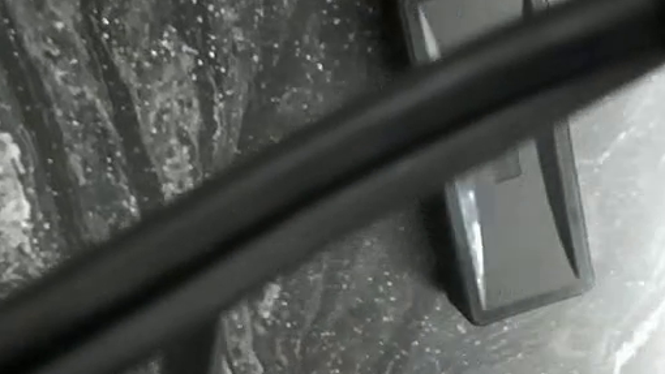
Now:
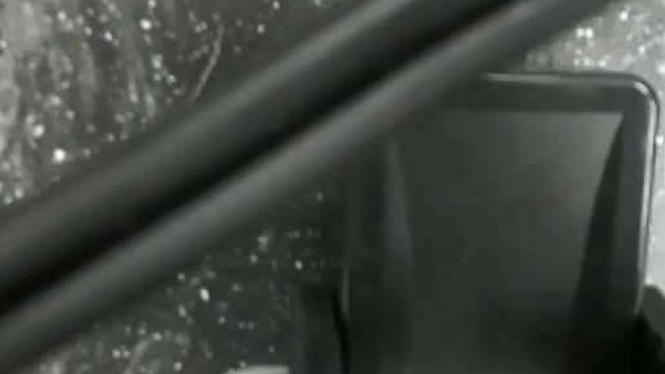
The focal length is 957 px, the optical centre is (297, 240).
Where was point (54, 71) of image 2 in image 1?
out of view
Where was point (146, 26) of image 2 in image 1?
out of view
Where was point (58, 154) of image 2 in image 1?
out of view
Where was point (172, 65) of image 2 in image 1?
out of view
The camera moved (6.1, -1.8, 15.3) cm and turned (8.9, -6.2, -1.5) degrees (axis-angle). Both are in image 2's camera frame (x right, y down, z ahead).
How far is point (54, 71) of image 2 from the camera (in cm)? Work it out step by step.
In image 1: out of view, so can't triangulate
Depth by eye ~ 16.8 cm
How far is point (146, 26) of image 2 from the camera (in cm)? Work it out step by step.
In image 1: out of view, so can't triangulate
Depth by eye ~ 16.8 cm
